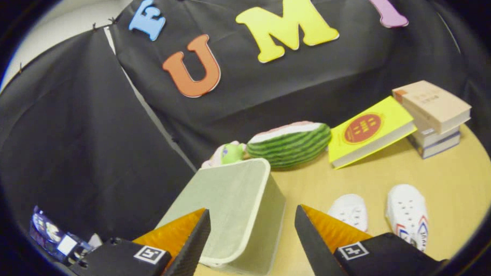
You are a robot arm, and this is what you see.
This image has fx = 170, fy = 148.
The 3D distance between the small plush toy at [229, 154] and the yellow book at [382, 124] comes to 54 centimetres.
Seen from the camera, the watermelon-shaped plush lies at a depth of 51 centimetres.
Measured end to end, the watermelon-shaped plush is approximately 27 centimetres.
